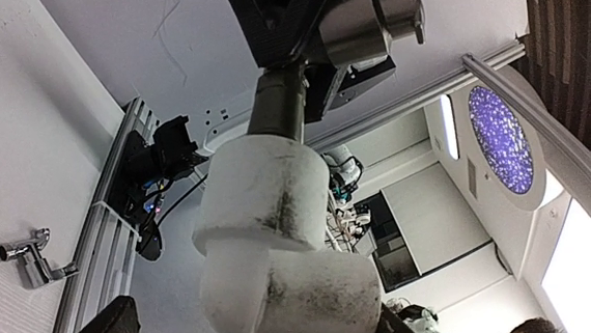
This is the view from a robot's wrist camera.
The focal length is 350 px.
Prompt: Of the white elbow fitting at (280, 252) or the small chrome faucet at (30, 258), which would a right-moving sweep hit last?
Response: The white elbow fitting

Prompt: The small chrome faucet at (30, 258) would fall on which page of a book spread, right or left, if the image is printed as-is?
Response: Left

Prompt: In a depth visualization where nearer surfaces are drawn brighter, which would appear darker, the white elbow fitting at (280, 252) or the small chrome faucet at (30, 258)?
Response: The small chrome faucet

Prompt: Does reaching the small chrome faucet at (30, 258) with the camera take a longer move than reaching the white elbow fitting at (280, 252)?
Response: Yes

